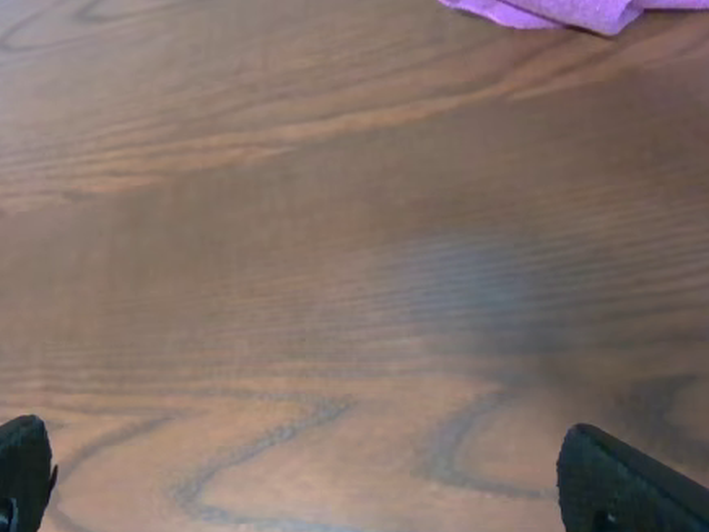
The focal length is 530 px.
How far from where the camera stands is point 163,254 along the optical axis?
360 millimetres

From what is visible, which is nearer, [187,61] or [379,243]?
[379,243]

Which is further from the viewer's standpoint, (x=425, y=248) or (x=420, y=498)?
(x=425, y=248)

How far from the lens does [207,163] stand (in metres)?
0.387

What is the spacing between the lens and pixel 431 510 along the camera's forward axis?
0.831ft

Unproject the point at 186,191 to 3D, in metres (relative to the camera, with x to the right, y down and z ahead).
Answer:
(-0.125, -0.055, 0.380)

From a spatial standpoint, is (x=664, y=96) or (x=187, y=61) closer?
(x=664, y=96)

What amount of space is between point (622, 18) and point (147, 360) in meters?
0.356

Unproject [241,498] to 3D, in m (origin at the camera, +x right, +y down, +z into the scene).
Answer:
(-0.061, 0.125, 0.276)

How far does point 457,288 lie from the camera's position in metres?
0.297

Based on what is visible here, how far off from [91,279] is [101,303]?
2.5cm

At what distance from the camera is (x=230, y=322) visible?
324 mm

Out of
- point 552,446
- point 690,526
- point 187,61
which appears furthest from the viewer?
point 187,61

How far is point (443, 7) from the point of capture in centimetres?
39.0

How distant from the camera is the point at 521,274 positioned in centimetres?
29.2

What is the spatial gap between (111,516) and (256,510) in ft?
0.299

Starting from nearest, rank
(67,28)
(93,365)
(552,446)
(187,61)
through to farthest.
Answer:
(552,446) → (93,365) → (187,61) → (67,28)

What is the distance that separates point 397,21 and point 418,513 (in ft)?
1.086

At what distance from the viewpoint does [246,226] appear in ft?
1.155

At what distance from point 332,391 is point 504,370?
3.55 inches

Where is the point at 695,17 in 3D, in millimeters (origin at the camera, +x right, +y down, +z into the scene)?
(200, -147, 332)

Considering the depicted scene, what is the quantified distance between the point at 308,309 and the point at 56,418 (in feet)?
0.601

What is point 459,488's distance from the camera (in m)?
0.254
